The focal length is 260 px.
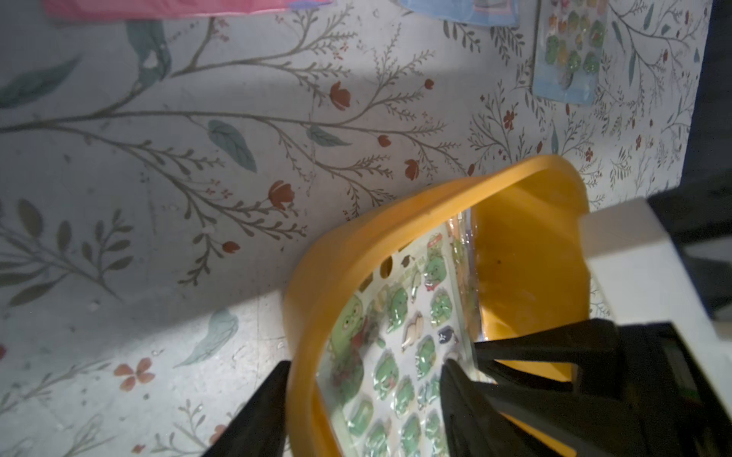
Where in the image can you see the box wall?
(356,245)

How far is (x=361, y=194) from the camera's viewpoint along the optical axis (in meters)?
0.138

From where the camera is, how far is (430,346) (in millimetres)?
135

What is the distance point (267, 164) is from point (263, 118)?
18mm

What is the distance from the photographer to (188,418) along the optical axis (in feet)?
0.370

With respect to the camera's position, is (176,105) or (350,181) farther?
(350,181)

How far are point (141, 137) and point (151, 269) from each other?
4.6cm

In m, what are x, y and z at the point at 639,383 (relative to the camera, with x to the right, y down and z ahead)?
(0.111, 0.059, 0.103)

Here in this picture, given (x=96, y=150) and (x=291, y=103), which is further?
(x=291, y=103)

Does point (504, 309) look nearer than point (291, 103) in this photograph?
No

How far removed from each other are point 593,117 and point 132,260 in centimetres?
36.5

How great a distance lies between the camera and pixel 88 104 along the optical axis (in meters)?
0.084

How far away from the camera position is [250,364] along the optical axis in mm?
123

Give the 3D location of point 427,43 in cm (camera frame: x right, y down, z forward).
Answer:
(3.5, -9.8, 14.4)

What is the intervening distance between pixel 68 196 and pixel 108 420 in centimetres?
8.1

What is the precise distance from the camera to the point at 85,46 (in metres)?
0.081

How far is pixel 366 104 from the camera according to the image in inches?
5.19

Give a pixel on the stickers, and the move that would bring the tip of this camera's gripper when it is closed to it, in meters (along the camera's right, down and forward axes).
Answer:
(396, 356), offset (0.014, 0.005, 0.024)

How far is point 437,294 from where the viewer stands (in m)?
0.133
